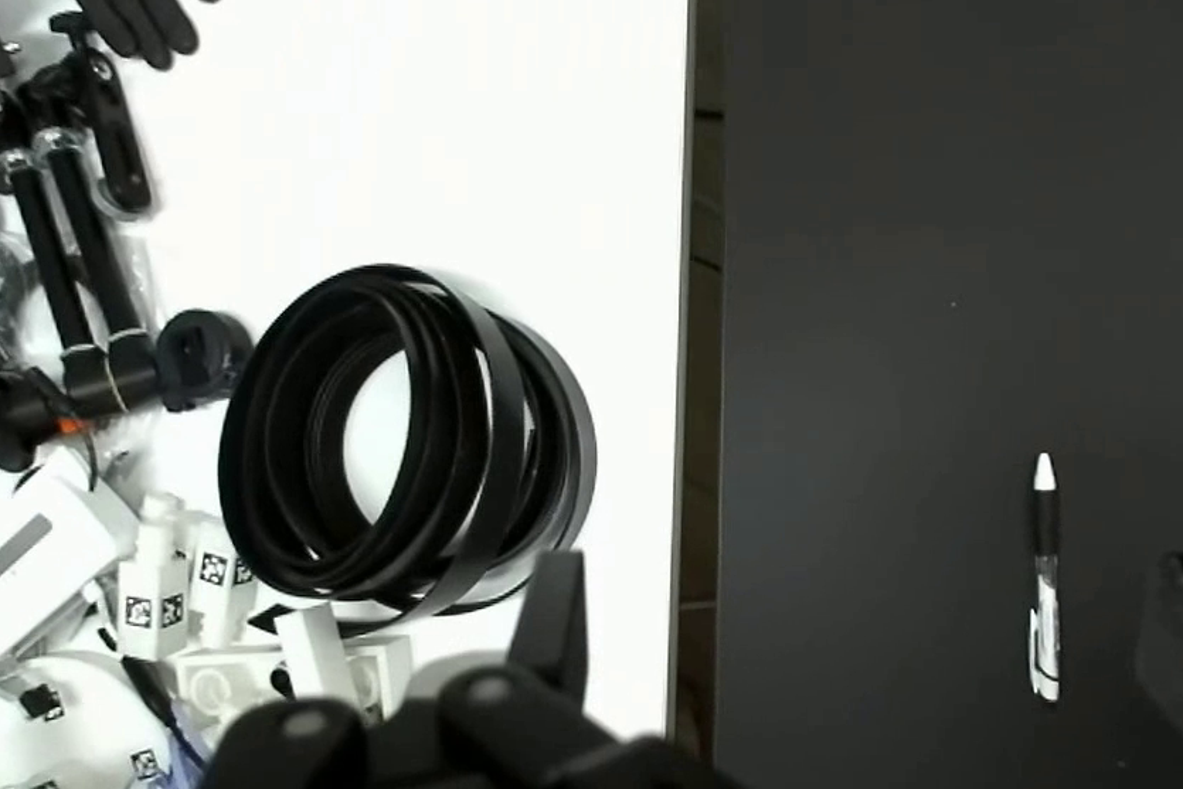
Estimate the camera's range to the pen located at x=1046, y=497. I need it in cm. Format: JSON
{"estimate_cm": 54.5}

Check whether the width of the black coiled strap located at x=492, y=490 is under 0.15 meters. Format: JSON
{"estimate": false}

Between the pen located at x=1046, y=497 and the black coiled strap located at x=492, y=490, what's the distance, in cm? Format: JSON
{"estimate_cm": 30.2}

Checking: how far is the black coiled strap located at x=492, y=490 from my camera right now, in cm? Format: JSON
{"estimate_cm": 59.2}

